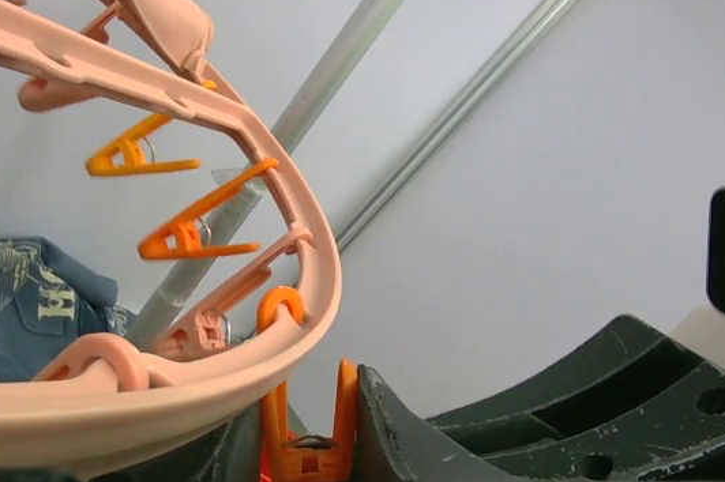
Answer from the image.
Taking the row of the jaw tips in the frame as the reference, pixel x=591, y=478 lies below it.
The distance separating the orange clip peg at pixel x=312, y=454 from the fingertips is 0.9 inches.
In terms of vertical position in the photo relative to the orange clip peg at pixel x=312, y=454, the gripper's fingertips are further up.
